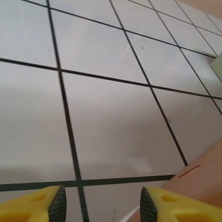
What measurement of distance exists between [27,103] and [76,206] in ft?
0.252

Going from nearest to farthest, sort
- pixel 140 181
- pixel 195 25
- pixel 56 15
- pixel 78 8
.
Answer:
pixel 140 181 → pixel 56 15 → pixel 78 8 → pixel 195 25

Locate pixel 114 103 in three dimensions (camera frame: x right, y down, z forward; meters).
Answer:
(0.003, -0.007, 0.202)

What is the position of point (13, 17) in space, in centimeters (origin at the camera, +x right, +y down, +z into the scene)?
(-9.1, -8.8, 21.1)

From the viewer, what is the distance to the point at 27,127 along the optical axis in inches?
5.77

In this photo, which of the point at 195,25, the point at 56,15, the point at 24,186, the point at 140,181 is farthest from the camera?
the point at 195,25

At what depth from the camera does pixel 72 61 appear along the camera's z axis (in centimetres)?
21.1

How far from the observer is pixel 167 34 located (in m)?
0.362

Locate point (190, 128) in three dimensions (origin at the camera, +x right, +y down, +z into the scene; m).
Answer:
(0.079, 0.018, 0.232)

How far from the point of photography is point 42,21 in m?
0.228

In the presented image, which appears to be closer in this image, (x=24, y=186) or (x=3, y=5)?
(x=24, y=186)

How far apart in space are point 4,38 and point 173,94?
17.9 cm

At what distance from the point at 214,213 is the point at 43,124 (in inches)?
4.57

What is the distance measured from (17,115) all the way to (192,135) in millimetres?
161

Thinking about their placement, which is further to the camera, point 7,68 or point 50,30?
point 50,30

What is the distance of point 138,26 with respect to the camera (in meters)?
0.330

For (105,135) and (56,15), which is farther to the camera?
(56,15)

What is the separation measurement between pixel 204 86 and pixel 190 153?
0.131 meters

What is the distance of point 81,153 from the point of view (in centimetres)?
15.4

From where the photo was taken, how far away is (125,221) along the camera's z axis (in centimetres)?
13.9

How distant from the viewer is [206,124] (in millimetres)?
251

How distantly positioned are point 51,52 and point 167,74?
144 millimetres

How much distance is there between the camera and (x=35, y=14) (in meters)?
0.231
